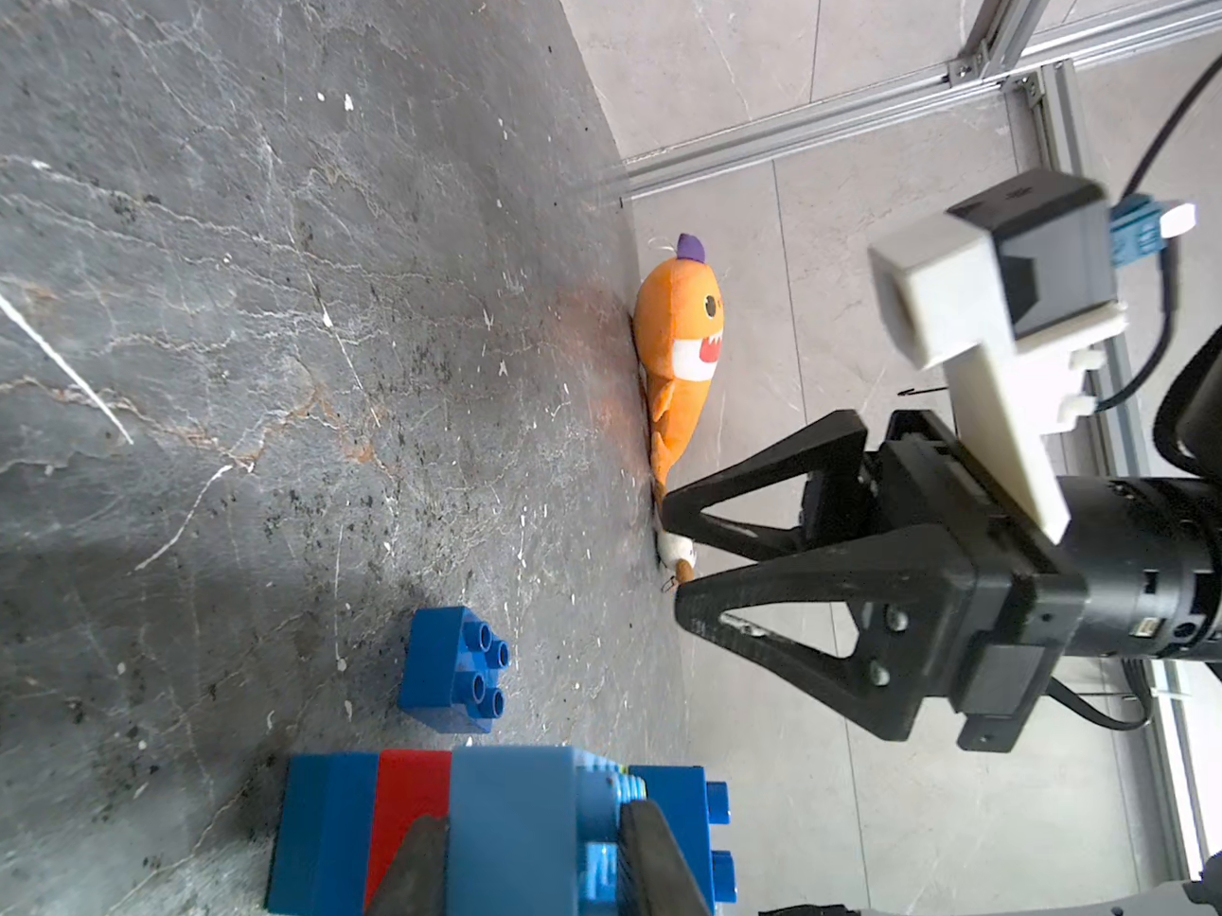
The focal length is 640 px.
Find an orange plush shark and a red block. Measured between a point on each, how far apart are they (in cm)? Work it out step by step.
Orange plush shark: at (681, 296), depth ~ 64.1 cm
Red block: at (411, 773), depth ~ 12.9 cm
Difference in the image plane ~ 29.9 cm
Depth difference = 64.1 - 12.9 = 51.2 cm
Distance = sqrt(difference in the image plane**2 + depth difference**2) = sqrt(29.9**2 + 51.2**2) = 59.3 cm
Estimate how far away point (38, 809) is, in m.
0.104
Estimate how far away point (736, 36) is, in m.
0.644
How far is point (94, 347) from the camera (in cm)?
12.1
